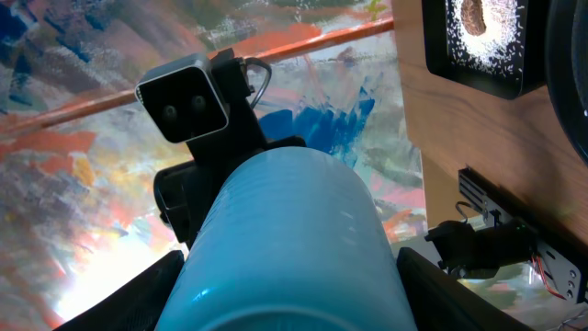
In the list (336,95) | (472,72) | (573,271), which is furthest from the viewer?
(336,95)

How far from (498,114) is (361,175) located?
1.932ft

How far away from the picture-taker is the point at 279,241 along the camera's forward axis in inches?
2.83

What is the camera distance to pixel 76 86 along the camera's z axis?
0.90m

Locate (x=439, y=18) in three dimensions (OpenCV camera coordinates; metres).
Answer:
(0.286, -0.279, 0.569)

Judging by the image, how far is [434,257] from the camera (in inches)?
18.50

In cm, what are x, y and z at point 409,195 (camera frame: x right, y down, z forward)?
(43.9, 11.7, 110.6)

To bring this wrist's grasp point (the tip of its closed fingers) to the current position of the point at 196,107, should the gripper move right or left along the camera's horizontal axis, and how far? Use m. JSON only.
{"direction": "left", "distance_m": 0.056}

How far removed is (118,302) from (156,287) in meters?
0.01

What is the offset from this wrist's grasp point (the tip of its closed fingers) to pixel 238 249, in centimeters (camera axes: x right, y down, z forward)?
(-1.3, -1.4, -2.2)

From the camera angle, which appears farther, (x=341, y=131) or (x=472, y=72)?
(x=341, y=131)

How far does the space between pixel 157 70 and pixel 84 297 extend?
145.4cm

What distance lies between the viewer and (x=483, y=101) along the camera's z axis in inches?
20.59

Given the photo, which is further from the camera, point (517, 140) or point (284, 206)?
point (517, 140)

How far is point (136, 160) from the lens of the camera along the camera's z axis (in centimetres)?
100.3

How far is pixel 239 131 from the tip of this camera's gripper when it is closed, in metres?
0.12

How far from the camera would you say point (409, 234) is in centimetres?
118.8

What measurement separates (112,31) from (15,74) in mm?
330

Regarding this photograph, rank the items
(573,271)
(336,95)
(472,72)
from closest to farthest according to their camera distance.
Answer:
(573,271)
(472,72)
(336,95)

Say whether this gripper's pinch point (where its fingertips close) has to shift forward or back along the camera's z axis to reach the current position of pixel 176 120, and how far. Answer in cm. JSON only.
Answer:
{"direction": "forward", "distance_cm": 8.4}

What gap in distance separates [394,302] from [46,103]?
1174 millimetres

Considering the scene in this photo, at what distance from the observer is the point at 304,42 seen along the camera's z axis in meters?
0.88

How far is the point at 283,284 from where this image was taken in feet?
0.20

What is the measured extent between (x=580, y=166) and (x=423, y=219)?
834mm

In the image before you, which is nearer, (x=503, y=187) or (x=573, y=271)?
(x=573, y=271)

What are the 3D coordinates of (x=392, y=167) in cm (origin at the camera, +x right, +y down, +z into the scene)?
(35.9, 1.4, 105.3)

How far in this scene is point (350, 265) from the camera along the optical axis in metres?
0.07
